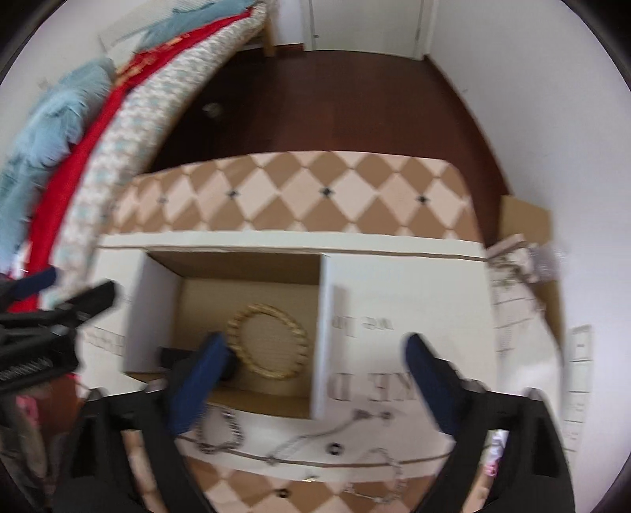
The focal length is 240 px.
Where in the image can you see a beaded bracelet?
[268,341]

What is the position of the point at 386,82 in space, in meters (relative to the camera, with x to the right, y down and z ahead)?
(0.435, -1.111, 1.095)

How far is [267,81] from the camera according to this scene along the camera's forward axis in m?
1.148

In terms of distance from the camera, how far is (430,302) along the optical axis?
232 millimetres

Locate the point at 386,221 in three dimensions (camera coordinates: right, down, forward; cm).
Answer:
(8.3, -5.3, 26.5)

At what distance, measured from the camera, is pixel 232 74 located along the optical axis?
124.8cm

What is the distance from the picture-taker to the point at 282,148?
906mm

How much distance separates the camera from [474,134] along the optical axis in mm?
893

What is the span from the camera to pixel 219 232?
0.273 m

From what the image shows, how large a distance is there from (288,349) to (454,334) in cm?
17.2

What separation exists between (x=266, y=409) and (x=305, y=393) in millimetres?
63

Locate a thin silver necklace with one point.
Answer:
(327, 430)

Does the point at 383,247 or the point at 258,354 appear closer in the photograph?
the point at 258,354

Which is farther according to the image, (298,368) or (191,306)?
(191,306)

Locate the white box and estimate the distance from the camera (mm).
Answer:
(394, 276), 244 mm

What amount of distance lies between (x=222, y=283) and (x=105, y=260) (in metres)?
0.229

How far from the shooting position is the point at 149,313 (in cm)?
19.8

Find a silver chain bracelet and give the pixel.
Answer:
(221,430)

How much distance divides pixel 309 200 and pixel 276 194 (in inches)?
1.65

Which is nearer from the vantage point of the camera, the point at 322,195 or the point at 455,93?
the point at 322,195

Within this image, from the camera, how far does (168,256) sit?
0.660 feet

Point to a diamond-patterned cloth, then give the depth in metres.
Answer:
(299, 197), 0.282 metres
